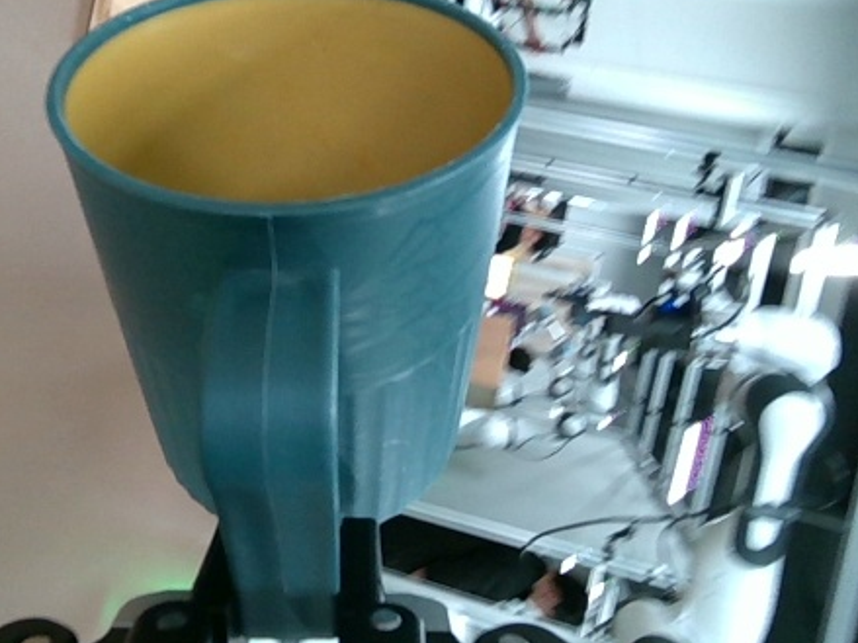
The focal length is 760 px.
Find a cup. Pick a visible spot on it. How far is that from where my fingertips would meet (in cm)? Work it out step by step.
Where the fingertips would meet: at (296, 558), depth ~ 16.4 cm
Cup: at (288, 147), depth ~ 17.0 cm
Forward = object depth - fingertip depth = 17.0 - 16.4 = 0.6 cm
Right of the fingertips ~ -0.2 cm
Down from the fingertips ~ -9.0 cm
Distance = sqrt(forward**2 + right**2 + down**2) = sqrt(0.6**2 + (-0.2)**2 + (-9.0)**2) = 9.0 cm
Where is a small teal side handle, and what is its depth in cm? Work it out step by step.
Position in the image: (270, 342)
Edges: (202, 454), (337, 452)
Size in pixels = sqrt((337 - 202)**2 + (454 - 452)**2) = 135 px
Actual size ~ 1.7 cm
Depth = focal length * actual size / size in pixels = 760 * 1.7 / 135 = 9.6 cm
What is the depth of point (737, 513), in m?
0.995
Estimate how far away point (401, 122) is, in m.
0.159
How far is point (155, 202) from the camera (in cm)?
10.3
